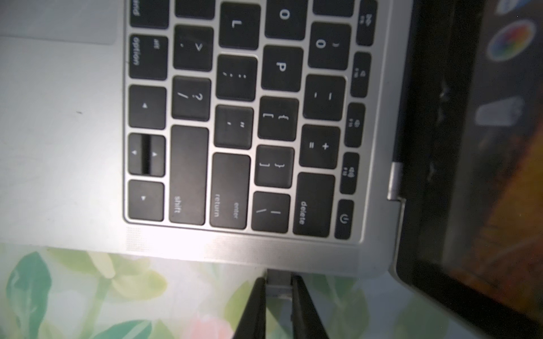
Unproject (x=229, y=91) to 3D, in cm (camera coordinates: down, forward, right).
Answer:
(-3.1, 7.7, -1.8)

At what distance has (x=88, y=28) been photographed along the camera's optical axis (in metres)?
0.074

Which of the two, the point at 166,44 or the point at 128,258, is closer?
the point at 166,44

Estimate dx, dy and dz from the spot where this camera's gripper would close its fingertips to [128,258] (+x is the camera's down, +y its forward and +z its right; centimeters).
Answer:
(-1.2, 0.0, -7.3)

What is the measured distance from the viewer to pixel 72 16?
0.073 m

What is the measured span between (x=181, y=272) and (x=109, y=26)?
0.103 m

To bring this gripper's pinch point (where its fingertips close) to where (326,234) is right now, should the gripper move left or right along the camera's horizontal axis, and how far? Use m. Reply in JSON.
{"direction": "right", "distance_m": 0.023}

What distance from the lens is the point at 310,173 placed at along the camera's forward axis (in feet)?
0.267

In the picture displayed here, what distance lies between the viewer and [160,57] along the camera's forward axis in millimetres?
75

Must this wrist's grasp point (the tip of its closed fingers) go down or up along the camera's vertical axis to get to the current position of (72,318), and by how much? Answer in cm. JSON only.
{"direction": "down", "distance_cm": 1.9}

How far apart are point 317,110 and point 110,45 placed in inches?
3.37

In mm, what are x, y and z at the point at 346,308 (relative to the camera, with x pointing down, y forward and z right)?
(62, 95, 36)

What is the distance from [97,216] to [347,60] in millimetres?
121

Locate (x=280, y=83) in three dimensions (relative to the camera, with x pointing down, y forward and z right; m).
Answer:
(-0.035, 0.077, 0.003)

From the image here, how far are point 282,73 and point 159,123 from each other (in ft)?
0.174

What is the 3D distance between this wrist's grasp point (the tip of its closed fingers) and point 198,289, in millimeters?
39

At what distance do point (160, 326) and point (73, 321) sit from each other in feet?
0.150

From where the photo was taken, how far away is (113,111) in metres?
0.078

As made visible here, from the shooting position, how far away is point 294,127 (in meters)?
0.079

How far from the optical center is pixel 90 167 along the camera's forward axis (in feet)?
0.262

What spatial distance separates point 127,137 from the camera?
0.078 metres

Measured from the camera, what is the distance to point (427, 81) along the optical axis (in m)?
0.079

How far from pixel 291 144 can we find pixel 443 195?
0.071m
